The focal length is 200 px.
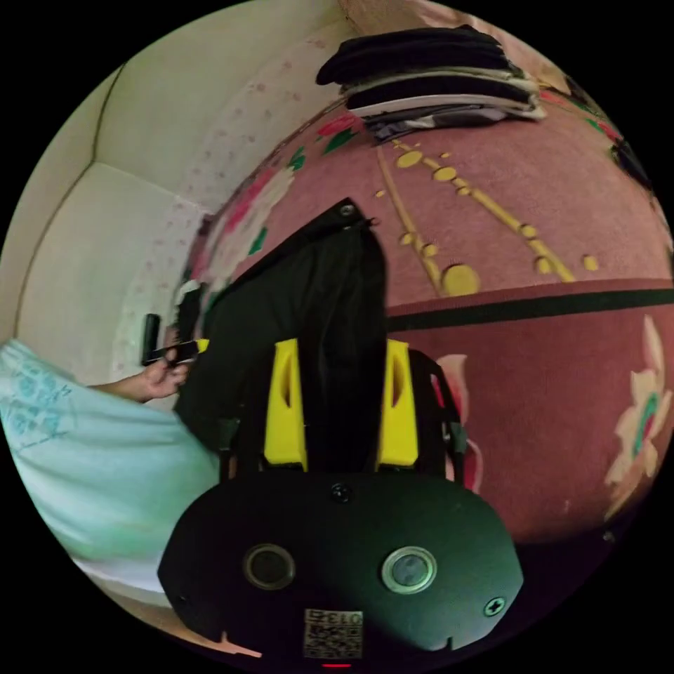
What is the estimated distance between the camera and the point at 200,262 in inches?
50.42

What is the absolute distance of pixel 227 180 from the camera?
1.19 m

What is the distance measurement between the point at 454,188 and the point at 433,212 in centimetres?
5.0

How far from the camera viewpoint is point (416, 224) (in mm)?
201

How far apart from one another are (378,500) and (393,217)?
0.934 ft

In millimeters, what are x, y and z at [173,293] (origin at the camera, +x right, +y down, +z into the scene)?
(-1552, -458, 1416)

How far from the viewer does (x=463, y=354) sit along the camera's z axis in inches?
5.85

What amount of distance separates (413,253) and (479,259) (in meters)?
0.07

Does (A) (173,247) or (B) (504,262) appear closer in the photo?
(B) (504,262)

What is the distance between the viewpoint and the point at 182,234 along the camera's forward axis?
1354 millimetres

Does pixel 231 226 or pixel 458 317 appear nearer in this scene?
pixel 458 317

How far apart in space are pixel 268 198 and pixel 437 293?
29.68 inches

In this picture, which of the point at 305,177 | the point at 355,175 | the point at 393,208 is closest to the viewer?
the point at 393,208

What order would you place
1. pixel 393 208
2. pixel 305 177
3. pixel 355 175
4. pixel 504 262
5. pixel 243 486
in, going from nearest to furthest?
pixel 243 486
pixel 504 262
pixel 393 208
pixel 355 175
pixel 305 177

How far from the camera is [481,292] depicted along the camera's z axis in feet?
0.48

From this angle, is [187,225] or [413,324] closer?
[413,324]

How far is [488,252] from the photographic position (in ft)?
0.48

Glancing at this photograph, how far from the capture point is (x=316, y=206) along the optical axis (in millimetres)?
354

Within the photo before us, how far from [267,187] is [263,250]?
51.9 cm

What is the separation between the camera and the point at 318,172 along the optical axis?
41.3 centimetres

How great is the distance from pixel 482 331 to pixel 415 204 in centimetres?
18.3

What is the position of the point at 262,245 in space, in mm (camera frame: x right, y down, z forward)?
(-209, -265, 474)

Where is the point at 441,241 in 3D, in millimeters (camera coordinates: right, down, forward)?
(110, -108, 178)
